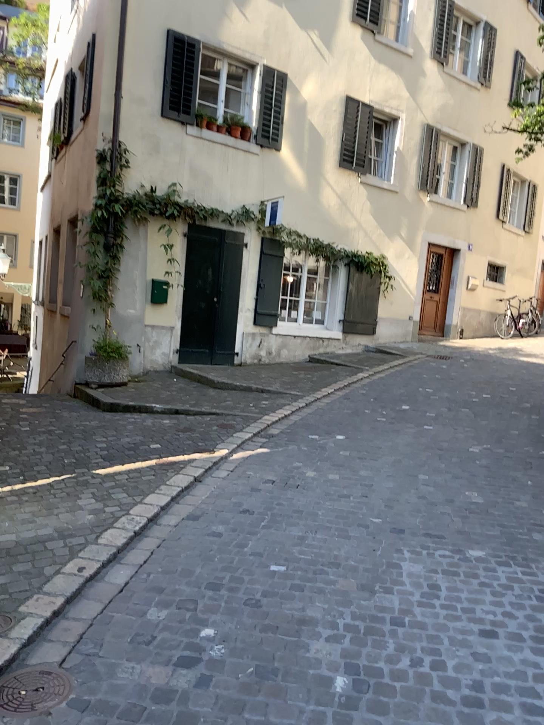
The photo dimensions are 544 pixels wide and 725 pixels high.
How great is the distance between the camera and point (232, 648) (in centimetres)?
251

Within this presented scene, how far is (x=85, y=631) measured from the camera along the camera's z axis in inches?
102

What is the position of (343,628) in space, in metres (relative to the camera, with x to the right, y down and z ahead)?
(0.31, 1.21, 2.70)

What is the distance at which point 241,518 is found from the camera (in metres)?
3.94

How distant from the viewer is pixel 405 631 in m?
2.70

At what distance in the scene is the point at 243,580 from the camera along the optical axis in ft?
10.2

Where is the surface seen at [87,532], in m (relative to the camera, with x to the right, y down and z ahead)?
(-1.09, 1.01, 3.53)

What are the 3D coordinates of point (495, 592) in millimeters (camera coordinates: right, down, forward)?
(1158, 1205, 3111)

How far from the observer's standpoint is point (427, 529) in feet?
12.8

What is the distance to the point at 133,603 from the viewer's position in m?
2.83

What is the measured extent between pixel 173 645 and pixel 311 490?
2.17m

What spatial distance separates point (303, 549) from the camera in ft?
11.5

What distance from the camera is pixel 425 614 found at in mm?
2854

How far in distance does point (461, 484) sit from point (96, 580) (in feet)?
9.94

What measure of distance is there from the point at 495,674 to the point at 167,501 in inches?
94.2
